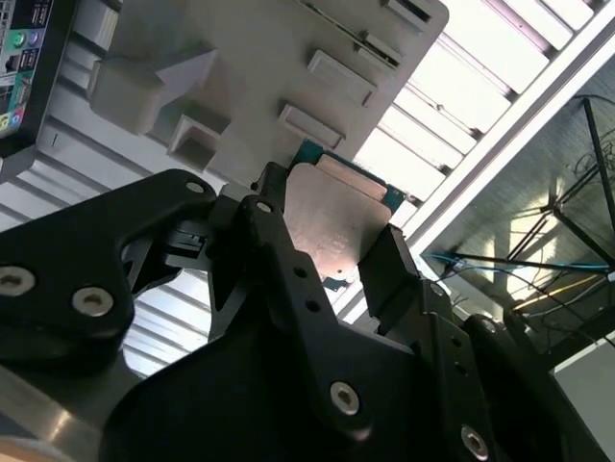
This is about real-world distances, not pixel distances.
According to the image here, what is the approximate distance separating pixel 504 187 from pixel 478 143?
3.378 ft

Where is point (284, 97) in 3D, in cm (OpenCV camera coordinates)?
(-1.8, -10.9, 31.5)

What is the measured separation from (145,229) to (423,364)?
0.069 m

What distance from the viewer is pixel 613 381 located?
109.5 centimetres

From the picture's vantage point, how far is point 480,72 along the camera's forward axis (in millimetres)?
308

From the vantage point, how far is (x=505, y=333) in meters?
0.110

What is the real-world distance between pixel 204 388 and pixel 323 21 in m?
0.291

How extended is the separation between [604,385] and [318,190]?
54.69 inches

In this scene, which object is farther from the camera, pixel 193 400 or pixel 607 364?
pixel 607 364

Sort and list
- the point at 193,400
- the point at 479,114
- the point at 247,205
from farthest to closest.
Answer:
the point at 479,114, the point at 247,205, the point at 193,400

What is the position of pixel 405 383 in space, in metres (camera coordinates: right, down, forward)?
(0.021, 0.032, 0.079)

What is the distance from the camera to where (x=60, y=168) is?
0.362 meters

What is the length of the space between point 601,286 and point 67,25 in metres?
1.761

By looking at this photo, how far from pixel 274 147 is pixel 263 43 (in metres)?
0.084

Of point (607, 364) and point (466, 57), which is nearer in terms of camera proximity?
point (466, 57)

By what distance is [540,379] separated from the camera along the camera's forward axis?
96 mm

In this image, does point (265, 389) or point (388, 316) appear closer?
point (265, 389)

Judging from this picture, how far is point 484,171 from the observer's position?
0.347 meters

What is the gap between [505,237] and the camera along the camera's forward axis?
1328mm

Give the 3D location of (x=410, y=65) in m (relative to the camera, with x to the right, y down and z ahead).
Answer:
(0.083, -0.129, 0.299)

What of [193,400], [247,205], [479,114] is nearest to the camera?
[193,400]

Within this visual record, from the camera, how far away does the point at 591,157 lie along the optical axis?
1179 millimetres

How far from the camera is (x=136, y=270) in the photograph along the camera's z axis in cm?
9.1
